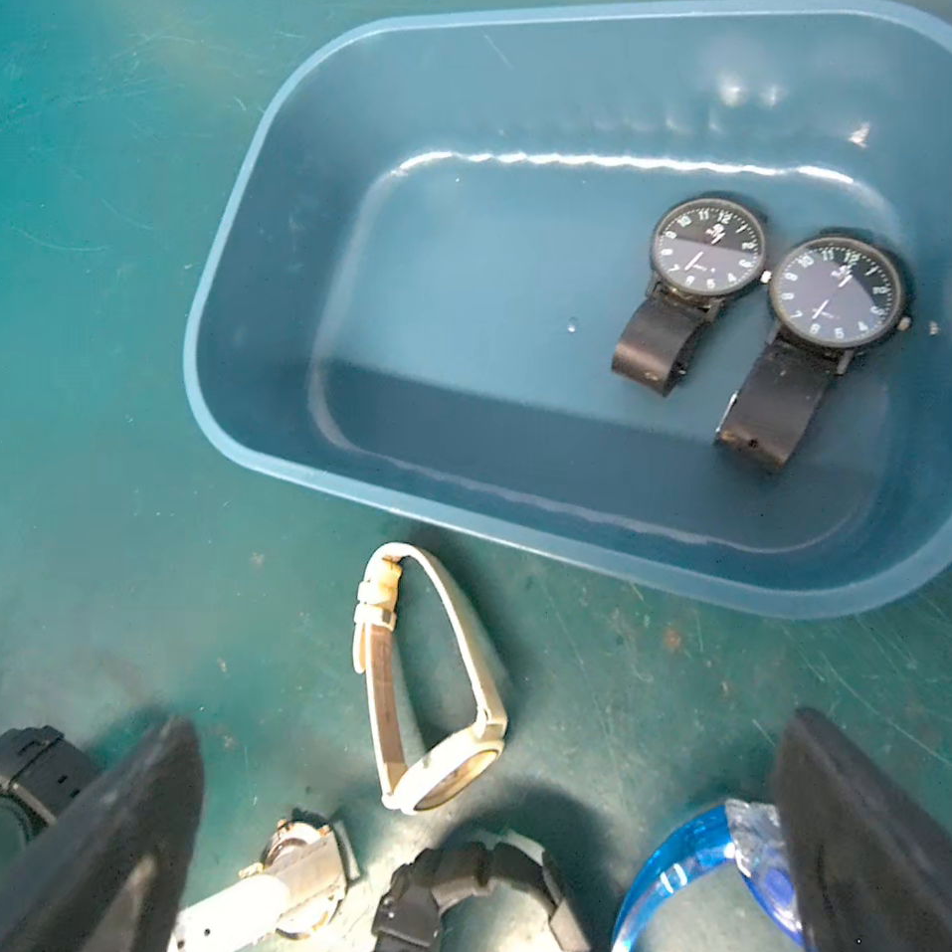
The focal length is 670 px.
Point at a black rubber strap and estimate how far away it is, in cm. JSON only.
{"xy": [773, 406], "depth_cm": 20.9}
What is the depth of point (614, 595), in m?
0.231
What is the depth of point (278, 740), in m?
0.254
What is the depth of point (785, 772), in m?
0.095
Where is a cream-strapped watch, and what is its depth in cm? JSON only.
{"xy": [415, 788], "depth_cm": 20.2}
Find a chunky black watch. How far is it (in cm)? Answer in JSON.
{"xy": [706, 241], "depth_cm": 24.2}
